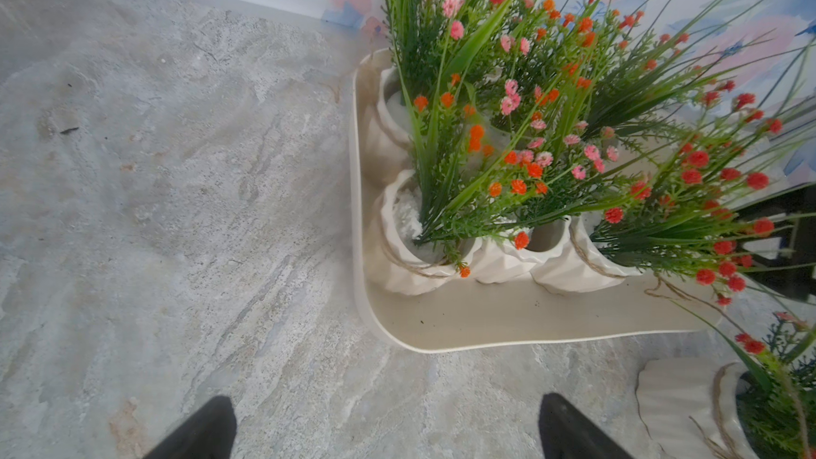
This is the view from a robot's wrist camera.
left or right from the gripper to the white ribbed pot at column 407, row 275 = right
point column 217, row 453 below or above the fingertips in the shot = below
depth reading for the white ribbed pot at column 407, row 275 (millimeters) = 236
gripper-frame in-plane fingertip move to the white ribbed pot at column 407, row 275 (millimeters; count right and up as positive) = 15, -48
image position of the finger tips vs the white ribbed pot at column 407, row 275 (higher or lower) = lower
